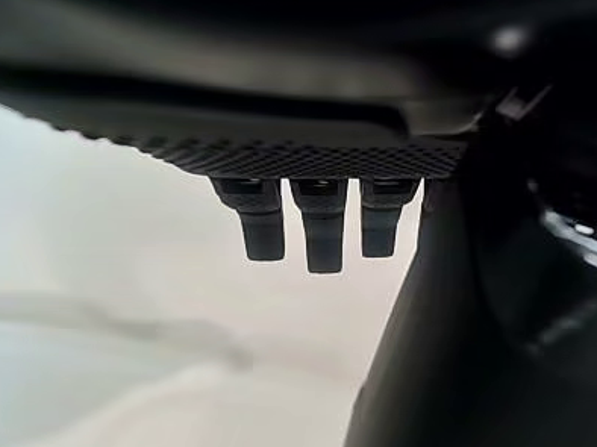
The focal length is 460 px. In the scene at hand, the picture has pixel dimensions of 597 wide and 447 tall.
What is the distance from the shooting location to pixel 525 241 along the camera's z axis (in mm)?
56

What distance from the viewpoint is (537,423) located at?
0.062m

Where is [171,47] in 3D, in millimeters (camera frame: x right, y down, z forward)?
(-15, -22, 60)

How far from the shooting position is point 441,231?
6.9cm

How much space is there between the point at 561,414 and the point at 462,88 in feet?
0.156

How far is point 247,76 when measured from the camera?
0.062m

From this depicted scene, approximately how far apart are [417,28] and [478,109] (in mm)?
16

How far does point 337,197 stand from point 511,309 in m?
0.069

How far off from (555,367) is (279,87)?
0.053 m

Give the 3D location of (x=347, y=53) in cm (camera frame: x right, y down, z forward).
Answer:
(0.6, -2.1, 5.7)

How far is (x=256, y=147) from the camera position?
0.077 metres

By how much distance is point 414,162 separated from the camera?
3.06 inches

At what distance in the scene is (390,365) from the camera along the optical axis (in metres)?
0.083

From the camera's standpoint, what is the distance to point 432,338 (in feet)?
0.234

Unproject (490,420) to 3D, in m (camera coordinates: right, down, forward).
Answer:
(0.029, 0.030, 0.065)

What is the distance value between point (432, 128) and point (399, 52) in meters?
0.015

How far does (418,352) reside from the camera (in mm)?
75

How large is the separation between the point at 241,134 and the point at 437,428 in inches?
2.17
